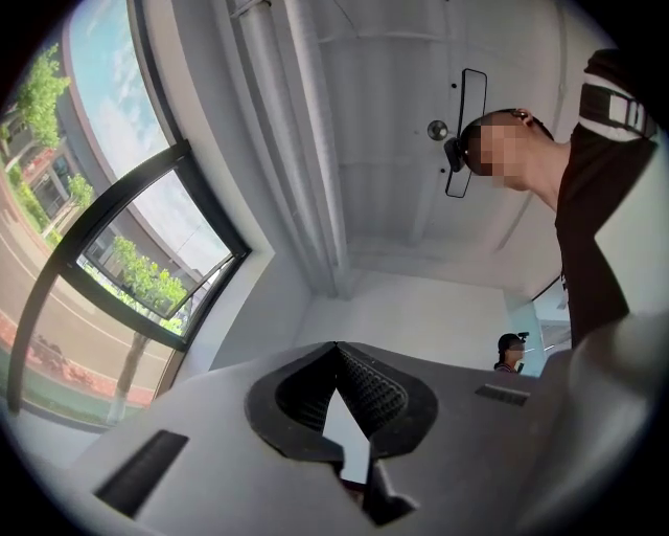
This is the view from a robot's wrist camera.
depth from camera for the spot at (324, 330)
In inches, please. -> 69.5 in.
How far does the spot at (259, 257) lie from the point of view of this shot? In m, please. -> Approximately 1.174 m.
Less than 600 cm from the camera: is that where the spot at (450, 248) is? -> yes
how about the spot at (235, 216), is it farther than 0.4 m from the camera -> yes
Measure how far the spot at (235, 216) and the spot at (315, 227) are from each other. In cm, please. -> approx 56.3 cm
